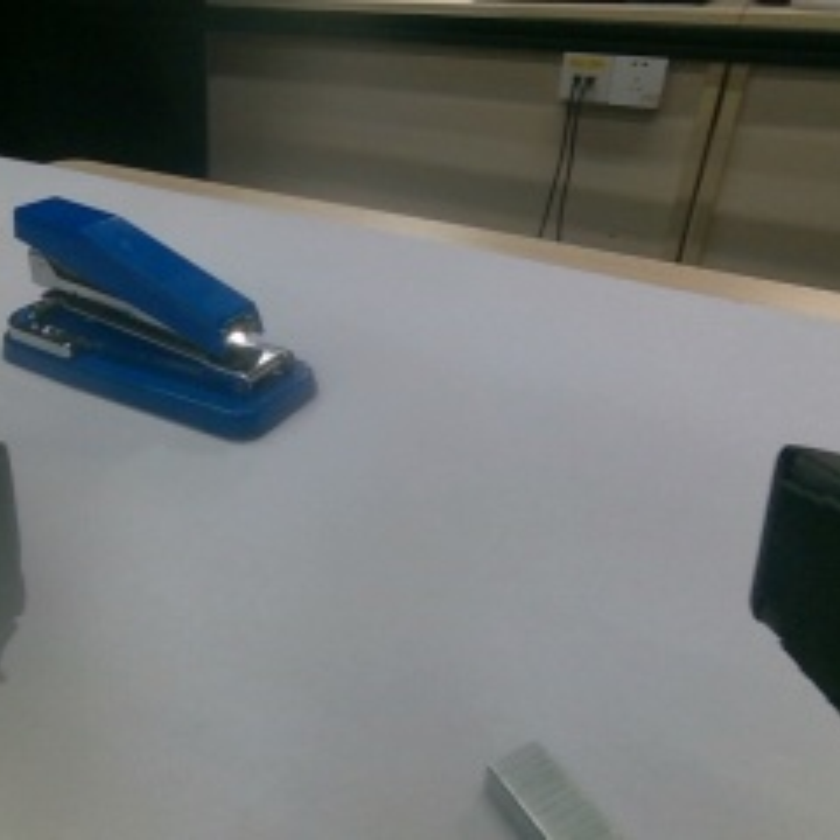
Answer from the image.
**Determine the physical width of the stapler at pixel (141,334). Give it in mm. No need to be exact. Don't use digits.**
fifty-nine millimetres

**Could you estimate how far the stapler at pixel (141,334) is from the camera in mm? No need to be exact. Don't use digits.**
two hundred eighty-seven millimetres

